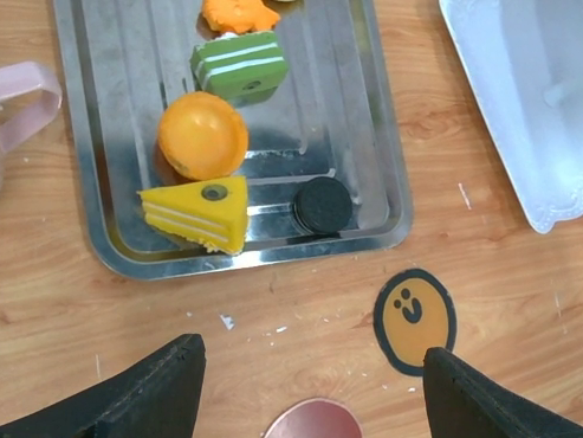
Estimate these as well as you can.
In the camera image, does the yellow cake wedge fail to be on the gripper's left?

no

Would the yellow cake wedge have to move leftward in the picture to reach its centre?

no

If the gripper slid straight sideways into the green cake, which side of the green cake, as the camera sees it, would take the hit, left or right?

right

